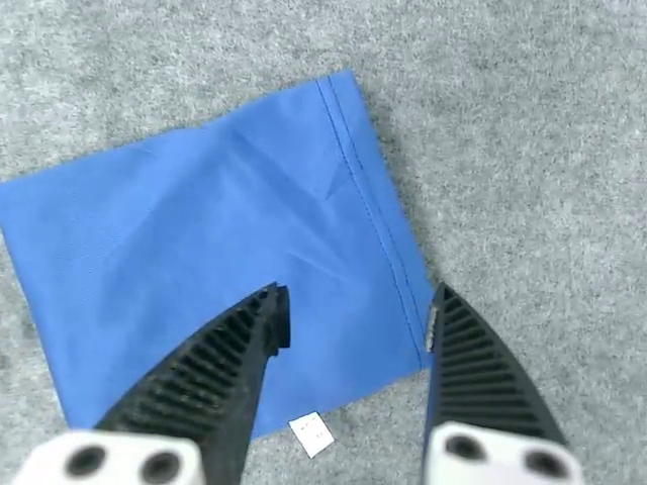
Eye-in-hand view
To put the blue shirt near <202, 231> at the image centre by sliding the object itself, should it move right or left?
=> Right
From the middle of the image, which direction, right or left, should a sideways sweep go so that it reaches the border having never met the blue shirt near <202, 231>?
=> Right
